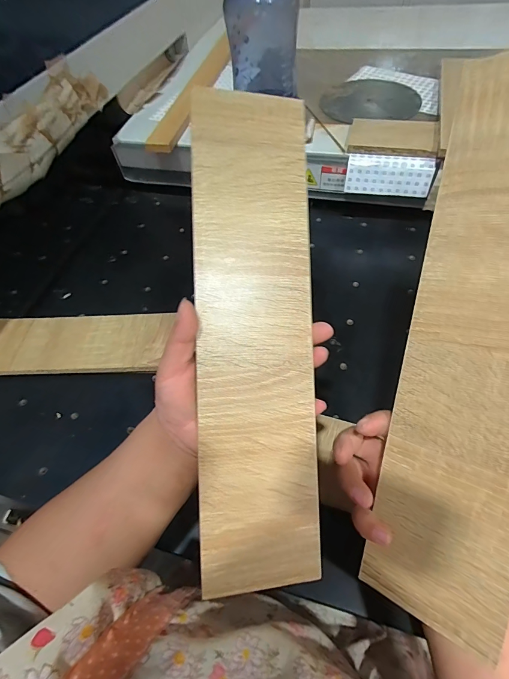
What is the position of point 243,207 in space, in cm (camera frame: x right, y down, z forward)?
(-0.9, -10.3, 26.6)

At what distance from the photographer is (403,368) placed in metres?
0.25

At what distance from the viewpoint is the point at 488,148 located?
219 millimetres

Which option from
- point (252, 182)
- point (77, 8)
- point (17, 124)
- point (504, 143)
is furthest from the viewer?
point (77, 8)

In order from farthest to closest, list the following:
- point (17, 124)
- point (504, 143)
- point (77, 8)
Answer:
point (77, 8) → point (17, 124) → point (504, 143)

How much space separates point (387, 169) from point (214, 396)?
1.605 feet

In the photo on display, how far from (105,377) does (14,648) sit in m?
0.34

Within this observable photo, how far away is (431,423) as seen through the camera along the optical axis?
0.24 m

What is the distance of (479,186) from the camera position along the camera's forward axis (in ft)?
0.73

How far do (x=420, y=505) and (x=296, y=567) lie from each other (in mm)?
103

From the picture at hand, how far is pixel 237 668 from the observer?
198 mm

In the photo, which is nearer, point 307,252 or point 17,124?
point 307,252

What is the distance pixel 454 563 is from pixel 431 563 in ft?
0.05

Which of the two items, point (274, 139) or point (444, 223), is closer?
point (444, 223)

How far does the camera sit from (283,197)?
273 mm

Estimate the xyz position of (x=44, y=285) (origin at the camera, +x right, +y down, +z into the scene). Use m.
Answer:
(-0.378, -0.098, 0.614)

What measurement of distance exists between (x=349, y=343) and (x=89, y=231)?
1.801 ft

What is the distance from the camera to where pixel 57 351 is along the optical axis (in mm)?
494

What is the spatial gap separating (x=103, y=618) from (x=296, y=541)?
13.5 centimetres

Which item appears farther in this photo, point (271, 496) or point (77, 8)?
point (77, 8)

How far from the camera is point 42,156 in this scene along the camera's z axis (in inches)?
20.71

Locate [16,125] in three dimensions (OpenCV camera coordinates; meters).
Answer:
(-0.333, -0.300, 0.478)

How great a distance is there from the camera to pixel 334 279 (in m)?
0.54
